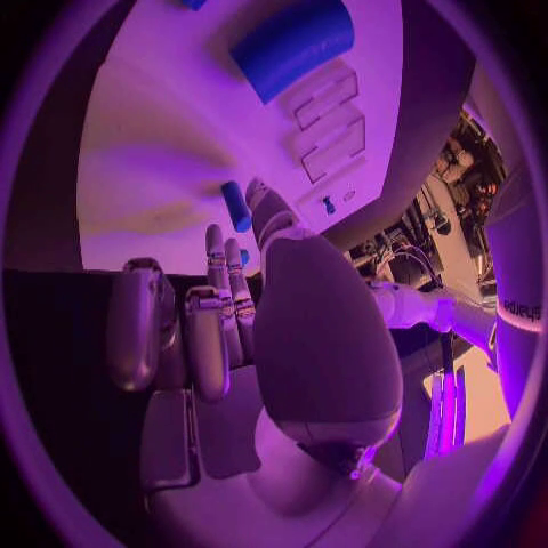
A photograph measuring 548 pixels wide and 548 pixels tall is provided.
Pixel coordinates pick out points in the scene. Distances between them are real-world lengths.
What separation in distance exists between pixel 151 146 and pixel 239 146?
0.069 m

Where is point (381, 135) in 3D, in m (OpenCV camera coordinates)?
(0.138, -0.138, 0.132)

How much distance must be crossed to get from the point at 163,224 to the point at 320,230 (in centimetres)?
29.4

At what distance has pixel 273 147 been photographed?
122 mm

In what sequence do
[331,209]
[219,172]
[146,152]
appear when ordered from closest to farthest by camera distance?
[146,152], [219,172], [331,209]

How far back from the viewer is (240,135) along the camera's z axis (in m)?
0.101

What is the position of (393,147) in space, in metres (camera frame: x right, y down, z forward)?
(0.181, -0.149, 0.155)

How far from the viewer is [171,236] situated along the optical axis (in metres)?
0.168

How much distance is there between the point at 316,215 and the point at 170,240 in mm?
231

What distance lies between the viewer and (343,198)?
0.755 feet

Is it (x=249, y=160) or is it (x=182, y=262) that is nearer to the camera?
(x=249, y=160)

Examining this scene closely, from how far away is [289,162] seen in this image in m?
0.143

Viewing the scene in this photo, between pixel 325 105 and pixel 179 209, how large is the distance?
0.156 meters

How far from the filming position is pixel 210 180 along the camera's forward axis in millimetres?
128

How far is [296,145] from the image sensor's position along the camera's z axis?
124 mm

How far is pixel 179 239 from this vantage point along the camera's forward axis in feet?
0.590

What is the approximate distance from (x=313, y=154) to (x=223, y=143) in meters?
0.079

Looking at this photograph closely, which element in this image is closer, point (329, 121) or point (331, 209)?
point (329, 121)

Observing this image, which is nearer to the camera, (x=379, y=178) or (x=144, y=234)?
(x=144, y=234)

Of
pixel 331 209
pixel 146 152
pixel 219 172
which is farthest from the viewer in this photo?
pixel 331 209

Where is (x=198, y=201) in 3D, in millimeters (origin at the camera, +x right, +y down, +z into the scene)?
(-75, -59, 142)

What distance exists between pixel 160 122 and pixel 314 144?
0.400ft

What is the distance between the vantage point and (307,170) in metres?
0.137
